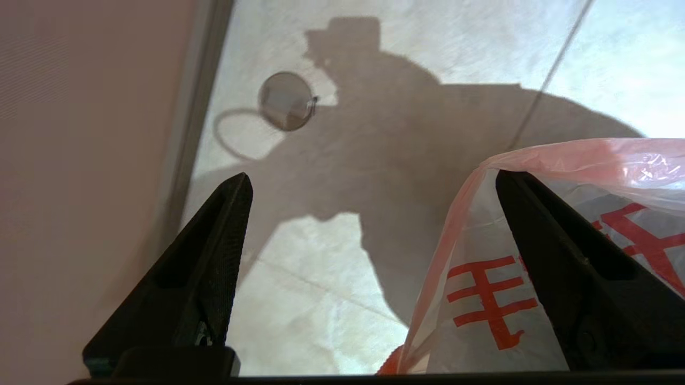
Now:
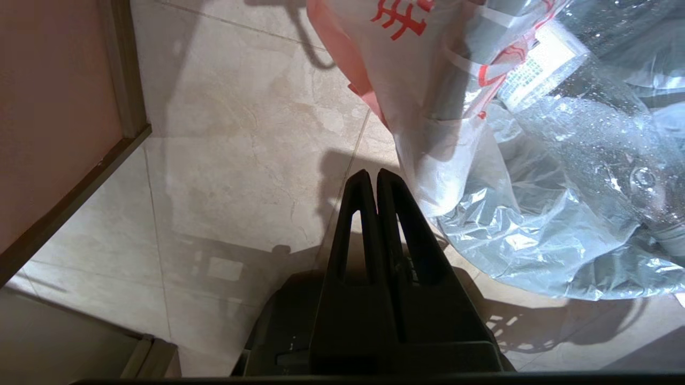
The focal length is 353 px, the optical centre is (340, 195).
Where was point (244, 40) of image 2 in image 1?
[272, 277]
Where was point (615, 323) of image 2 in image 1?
out of view
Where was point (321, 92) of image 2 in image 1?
[342, 339]
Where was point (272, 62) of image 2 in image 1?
[296, 302]
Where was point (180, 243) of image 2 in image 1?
out of view
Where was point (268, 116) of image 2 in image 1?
[282, 352]
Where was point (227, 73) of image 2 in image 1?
[248, 303]
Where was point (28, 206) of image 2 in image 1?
out of view
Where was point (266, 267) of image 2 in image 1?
out of view
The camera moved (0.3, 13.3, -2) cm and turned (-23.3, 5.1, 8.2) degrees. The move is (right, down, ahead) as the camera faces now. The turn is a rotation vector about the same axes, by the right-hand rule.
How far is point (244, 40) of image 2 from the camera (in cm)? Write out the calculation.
Match in image 1: (272, 277)
Lens distortion: small
Without the rotation = (272, 277) rotated by (23.3, -5.1, -8.2) degrees = (242, 143)
Shift in y = 143 - 40 = 103 px
Pixels from centre = 143 - 195 = -52 px
Depth = (focal length × move down - pixels from centre × move ahead) / shift = (353 × 13.3 - (-52) × (-2)) / 103 = (4694.9 - 104) / 103 = 4590.9 / 103 = 44.6 cm
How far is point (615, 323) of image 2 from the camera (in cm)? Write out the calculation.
Match in image 1: out of view, so can't triangulate
Depth ≈ 78.9 cm
